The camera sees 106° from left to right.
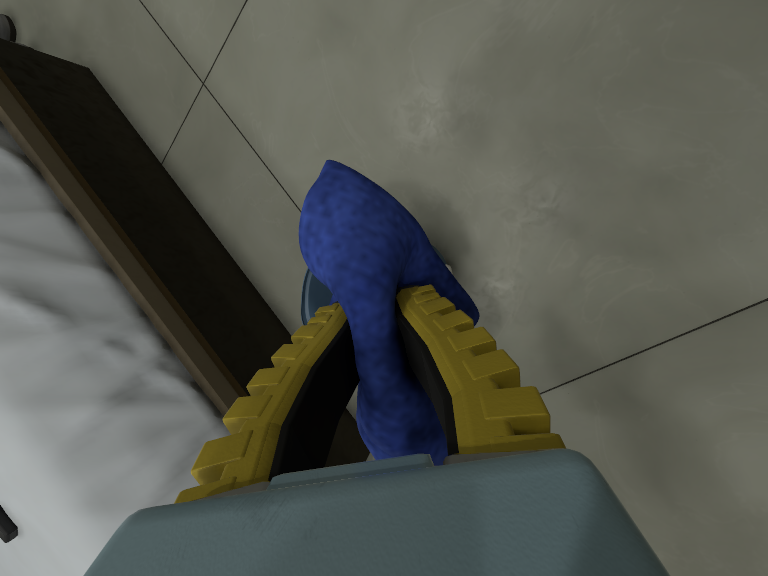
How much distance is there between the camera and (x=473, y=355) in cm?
8.2

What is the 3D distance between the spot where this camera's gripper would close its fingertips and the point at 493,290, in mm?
603

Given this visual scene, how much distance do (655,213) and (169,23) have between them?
127.9cm

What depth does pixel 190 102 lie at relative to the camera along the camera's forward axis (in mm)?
849

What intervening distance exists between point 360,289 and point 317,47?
820 mm

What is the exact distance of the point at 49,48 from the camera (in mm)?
996

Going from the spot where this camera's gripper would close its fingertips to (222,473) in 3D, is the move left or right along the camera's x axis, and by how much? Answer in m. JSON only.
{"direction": "left", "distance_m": 0.036}

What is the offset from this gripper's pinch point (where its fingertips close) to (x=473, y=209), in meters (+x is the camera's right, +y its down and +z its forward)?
(0.202, -0.193, 0.515)

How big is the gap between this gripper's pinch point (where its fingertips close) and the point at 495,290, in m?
0.60

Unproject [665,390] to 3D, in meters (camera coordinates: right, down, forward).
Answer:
(0.593, 0.216, 0.613)

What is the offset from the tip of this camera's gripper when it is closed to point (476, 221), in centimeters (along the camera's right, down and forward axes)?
(21.0, -16.7, 51.9)

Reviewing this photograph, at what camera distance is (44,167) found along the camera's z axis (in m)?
0.62

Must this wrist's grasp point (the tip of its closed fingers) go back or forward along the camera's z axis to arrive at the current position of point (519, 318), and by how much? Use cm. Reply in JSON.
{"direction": "forward", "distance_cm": 54.0}

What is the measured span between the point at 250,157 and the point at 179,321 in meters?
0.48

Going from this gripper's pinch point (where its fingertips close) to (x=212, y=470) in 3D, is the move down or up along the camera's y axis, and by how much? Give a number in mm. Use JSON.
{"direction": "down", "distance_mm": 26}

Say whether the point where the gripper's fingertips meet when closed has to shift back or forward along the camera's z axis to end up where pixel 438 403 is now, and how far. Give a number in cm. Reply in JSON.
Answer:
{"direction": "back", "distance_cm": 5.4}

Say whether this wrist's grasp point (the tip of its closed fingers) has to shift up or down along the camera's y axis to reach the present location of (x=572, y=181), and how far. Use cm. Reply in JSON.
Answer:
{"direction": "up", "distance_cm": 22.8}

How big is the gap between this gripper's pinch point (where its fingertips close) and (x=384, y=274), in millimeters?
36

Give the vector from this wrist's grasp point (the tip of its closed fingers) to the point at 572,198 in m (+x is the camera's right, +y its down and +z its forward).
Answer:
(0.380, -0.196, 0.445)

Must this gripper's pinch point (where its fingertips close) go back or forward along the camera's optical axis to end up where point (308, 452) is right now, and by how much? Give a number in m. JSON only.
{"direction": "back", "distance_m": 0.055}
